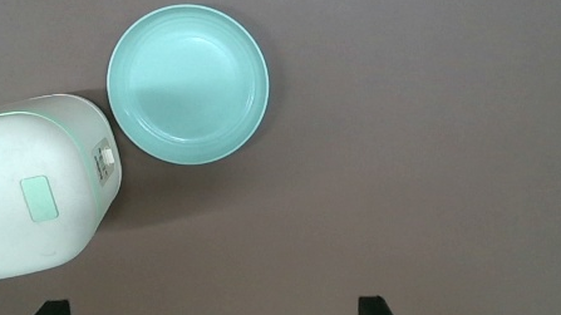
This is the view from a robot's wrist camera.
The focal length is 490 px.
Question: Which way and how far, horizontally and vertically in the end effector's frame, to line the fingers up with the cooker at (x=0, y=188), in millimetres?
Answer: 229 to the left / 45 down

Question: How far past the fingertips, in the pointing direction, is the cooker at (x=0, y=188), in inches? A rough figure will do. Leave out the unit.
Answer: 12

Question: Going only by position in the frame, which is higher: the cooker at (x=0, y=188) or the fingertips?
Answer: the cooker at (x=0, y=188)

